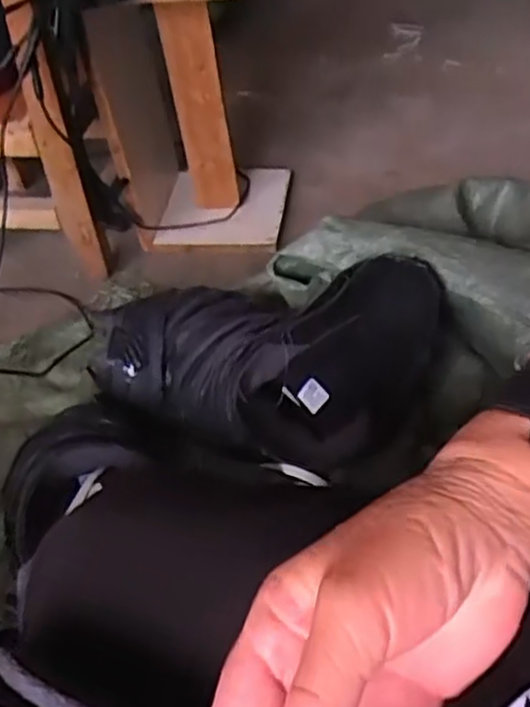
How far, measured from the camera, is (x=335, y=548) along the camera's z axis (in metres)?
0.242

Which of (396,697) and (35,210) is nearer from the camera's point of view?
(396,697)

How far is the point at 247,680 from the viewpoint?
246mm

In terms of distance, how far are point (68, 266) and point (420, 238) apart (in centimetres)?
68.0

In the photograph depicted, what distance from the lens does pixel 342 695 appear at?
217mm

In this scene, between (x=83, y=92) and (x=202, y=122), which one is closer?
(x=83, y=92)

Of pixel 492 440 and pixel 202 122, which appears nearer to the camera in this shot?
pixel 492 440

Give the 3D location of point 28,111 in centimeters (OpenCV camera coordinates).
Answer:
(-30.2, -30.9, 92.4)

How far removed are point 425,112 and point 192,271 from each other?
22.72 inches

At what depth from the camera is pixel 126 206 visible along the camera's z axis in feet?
3.560

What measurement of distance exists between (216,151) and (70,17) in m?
0.318

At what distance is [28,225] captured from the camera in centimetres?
107.1

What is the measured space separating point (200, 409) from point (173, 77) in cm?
52.7

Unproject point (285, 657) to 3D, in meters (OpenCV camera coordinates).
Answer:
(0.007, 0.099, 0.246)

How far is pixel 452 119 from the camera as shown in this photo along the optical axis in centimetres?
135.0

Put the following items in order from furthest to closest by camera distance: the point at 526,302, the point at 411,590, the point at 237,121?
1. the point at 237,121
2. the point at 526,302
3. the point at 411,590

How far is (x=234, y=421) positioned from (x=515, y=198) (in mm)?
400

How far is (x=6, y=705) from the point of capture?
25.1cm

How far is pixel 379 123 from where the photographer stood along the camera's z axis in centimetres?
134.7

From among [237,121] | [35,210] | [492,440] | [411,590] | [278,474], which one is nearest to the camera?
[411,590]

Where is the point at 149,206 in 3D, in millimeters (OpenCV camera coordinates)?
(-177, -225, 1111)

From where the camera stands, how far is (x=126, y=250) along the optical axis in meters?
1.161

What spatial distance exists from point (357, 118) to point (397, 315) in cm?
77.6
